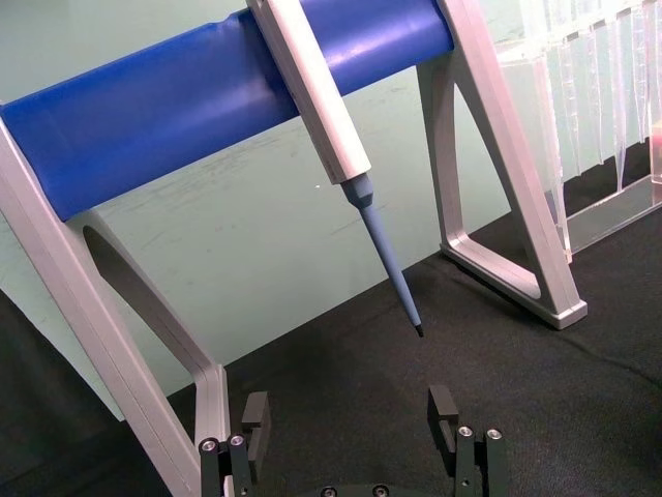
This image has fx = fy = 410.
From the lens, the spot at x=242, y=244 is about 71.0 cm away.
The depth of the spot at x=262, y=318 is 77.8 cm.
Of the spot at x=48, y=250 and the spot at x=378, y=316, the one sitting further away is the spot at x=378, y=316.
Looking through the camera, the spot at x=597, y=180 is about 43.5 cm away.
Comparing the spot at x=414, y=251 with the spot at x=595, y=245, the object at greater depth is the spot at x=414, y=251.
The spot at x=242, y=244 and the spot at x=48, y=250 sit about 48.5 cm from each other.
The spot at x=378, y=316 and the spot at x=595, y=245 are 20.4 cm apart.
